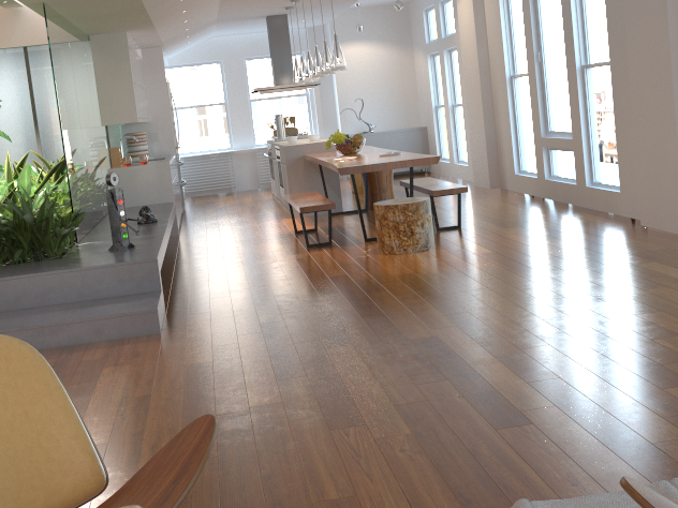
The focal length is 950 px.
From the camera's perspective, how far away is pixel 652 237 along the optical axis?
23.2ft

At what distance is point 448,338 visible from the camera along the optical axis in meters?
4.85

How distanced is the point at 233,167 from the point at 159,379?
11.0 metres

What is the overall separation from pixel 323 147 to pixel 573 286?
18.2ft

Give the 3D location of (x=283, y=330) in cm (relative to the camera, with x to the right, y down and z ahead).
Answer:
(-31, 43, 541)

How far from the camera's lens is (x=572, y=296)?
5.47 metres

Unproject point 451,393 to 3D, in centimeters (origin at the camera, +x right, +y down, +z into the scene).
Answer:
(46, 58, 396)

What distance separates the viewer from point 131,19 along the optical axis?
909 centimetres

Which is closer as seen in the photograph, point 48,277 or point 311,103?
point 48,277

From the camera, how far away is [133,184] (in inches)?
408

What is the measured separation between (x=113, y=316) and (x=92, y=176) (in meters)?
3.68

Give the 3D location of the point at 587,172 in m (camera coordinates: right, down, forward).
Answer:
(2.34, -0.78, 8.97)

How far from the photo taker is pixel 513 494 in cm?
294

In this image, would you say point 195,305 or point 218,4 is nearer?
point 195,305

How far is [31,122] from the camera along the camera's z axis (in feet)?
35.3

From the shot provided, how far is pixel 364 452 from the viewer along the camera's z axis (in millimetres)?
3417

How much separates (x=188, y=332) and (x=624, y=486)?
4.20 m

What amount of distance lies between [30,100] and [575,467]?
9083 mm

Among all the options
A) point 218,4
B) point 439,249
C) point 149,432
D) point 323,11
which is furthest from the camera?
point 323,11

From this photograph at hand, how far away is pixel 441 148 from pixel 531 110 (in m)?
4.37

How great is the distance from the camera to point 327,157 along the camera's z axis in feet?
32.4

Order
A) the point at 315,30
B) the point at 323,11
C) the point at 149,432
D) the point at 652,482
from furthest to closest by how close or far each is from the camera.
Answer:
the point at 315,30 > the point at 323,11 > the point at 149,432 > the point at 652,482

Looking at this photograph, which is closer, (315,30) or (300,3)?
(300,3)
